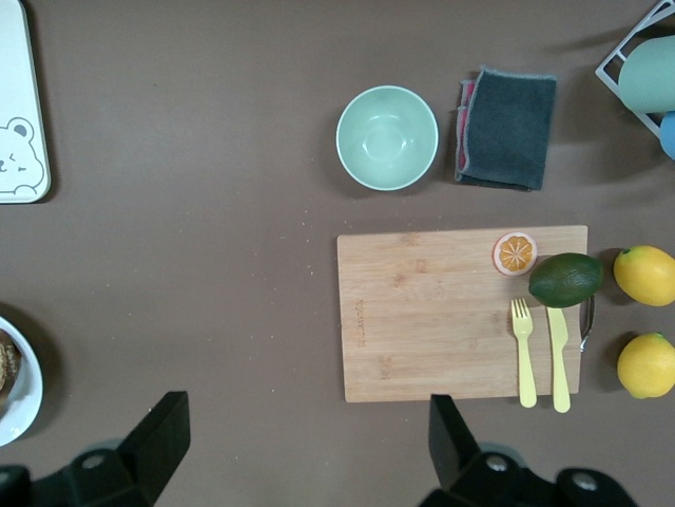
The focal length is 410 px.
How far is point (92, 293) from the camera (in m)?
0.579
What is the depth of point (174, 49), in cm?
52.1
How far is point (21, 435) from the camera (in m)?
0.621
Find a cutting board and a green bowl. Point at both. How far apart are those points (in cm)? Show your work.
Cutting board: at (425, 296), depth ≈ 55.1 cm
Green bowl: at (387, 129), depth ≈ 51.4 cm
Gap in the image plane ≈ 22.1 cm
Depth gap = 55.1 − 51.4 = 3.7 cm
Total distance = √(gap in the image plane² + depth gap²) = √(22.1² + 3.7²) = 22.4 cm
